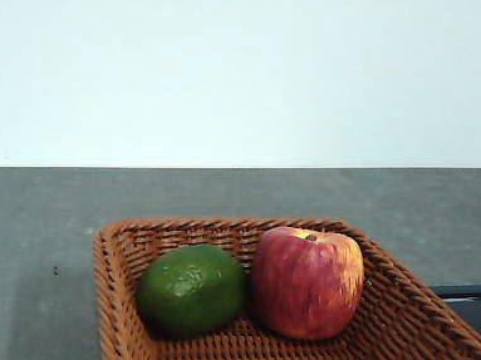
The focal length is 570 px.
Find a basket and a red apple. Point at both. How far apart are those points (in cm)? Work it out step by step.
Basket: at (406, 335), depth ≈ 33.5 cm
Red apple: at (308, 276), depth ≈ 34.4 cm
Offset in the image plane ≈ 6.5 cm
Depth offset = 34.4 − 33.5 = 0.9 cm
Straight-line distance = √(offset in the image plane² + depth offset²) = √(6.5² + 0.9²) = 6.6 cm
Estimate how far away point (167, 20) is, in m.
0.664
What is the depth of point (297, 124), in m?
0.740
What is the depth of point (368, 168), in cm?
78.6
